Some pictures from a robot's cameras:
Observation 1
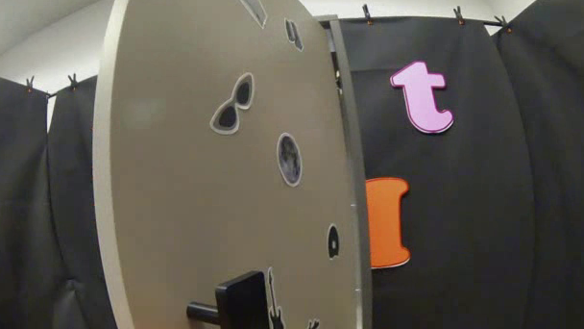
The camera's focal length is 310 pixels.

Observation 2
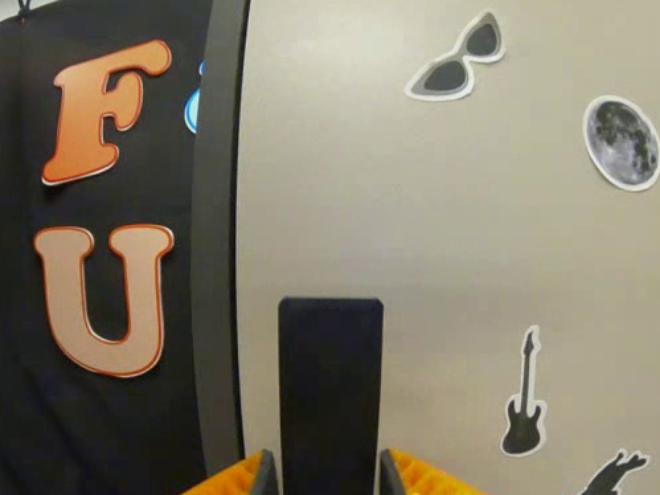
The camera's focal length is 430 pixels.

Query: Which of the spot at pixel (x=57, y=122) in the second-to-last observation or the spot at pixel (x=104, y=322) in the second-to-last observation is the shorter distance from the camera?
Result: Closer: the spot at pixel (x=104, y=322) in the second-to-last observation
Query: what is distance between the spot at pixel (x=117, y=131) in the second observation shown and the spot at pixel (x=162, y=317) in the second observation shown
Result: I get 38.1 centimeters.
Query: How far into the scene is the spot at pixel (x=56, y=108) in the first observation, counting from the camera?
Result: Roughly 122.1 centimeters from the viewpoint.
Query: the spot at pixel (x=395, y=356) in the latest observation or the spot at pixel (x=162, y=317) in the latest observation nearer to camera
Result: Should be the spot at pixel (x=395, y=356) in the latest observation.
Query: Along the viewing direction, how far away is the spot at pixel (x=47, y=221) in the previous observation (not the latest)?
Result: Its depth is about 109.2 centimeters.
